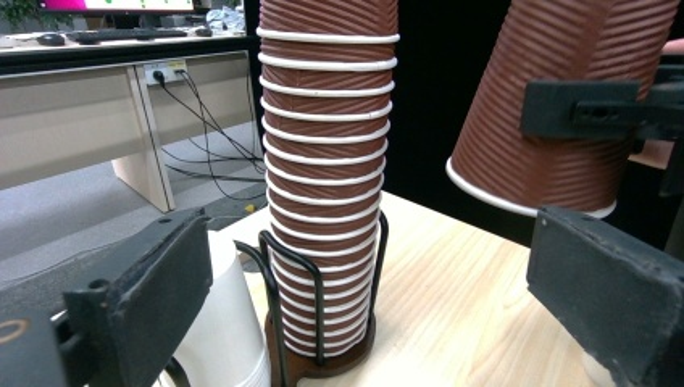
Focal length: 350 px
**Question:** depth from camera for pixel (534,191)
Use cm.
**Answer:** 17.0 cm

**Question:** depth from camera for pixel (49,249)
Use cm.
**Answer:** 143.2 cm

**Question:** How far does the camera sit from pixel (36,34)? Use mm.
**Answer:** 1337 mm

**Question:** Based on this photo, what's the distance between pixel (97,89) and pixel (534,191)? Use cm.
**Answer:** 154.5 cm

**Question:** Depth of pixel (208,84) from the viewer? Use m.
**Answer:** 1.596 m

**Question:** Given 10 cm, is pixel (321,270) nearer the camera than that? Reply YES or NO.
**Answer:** NO

